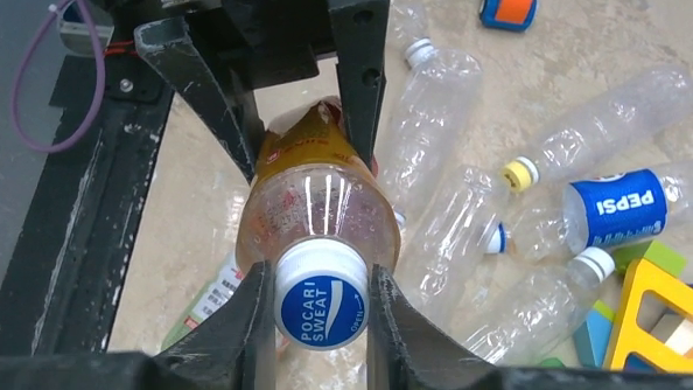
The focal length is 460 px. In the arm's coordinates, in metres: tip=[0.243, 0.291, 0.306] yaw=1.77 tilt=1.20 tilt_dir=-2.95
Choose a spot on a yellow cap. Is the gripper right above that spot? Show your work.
Yellow cap: pixel (518, 173)
Going straight down, the gripper lands at: (319, 339)
Error right in the picture: about 0.186 m
Error up in the picture: about 0.149 m
Picture right, in the arm's axes = (cos(yaw), sin(yaw)) = (cos(1.77), sin(1.77)) = (-0.198, 0.980)
Picture up, in the arm's axes = (-sin(yaw), cos(yaw)) = (-0.980, -0.198)
Move = error right * picture right + error up * picture up = 0.186 * (-0.198, 0.980) + 0.149 * (-0.980, -0.198) = (-0.183, 0.153) m
Goal = tip + move = (0.243, 0.291) + (-0.183, 0.153) = (0.060, 0.444) m
Length of the move = sqrt((-0.183)^2 + 0.153^2) = 0.239 m
Lined up (within 0.02 m)? 0.239 >= 0.02, so no
